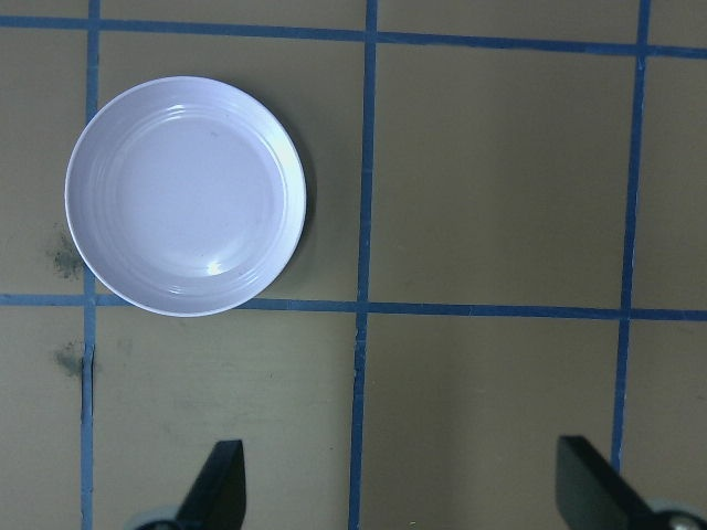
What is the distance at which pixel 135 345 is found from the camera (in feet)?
1.491

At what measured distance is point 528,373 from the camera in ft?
1.532

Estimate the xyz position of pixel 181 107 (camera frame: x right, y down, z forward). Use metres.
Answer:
(-0.153, -0.133, 0.440)

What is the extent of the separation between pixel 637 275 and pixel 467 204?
0.558ft

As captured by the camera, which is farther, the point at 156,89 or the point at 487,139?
the point at 487,139

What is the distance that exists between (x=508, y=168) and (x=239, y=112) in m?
0.243

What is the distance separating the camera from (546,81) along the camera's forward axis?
45.8 centimetres

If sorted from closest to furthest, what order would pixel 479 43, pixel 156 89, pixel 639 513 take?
1. pixel 639 513
2. pixel 156 89
3. pixel 479 43

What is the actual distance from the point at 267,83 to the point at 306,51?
0.145 ft

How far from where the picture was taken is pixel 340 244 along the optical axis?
45.7 centimetres

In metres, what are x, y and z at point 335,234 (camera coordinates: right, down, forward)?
(-0.022, -0.024, 0.457)

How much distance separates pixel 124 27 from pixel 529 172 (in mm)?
380

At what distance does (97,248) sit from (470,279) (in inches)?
12.77

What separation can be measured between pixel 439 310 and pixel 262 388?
0.570 ft

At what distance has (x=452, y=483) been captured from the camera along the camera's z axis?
46.8cm

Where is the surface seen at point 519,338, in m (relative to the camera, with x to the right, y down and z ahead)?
(0.146, 0.070, 0.465)

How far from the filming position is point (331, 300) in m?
0.459

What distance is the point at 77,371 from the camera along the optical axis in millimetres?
454

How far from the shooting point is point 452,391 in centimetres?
46.5

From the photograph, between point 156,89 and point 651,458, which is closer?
point 156,89

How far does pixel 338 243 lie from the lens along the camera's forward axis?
45.7 centimetres

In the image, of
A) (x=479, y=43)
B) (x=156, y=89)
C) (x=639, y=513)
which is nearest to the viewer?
(x=639, y=513)

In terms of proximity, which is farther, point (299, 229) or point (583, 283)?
point (583, 283)
